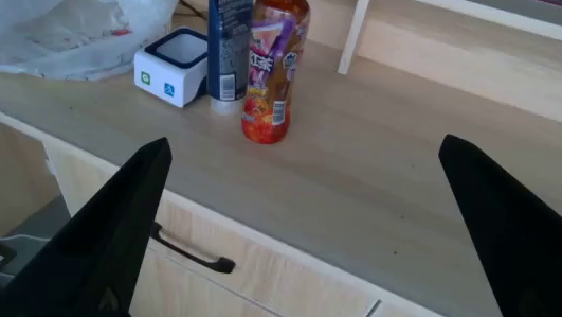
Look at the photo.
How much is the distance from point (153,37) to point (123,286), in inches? 22.7 inches
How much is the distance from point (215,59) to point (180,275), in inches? 12.6 inches
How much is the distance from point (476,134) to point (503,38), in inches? 7.1 inches
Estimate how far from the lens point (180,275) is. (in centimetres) Depth: 52.1 centimetres.
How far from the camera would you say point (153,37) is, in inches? About 22.9 inches.
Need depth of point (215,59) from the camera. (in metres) Approximately 0.439 metres.
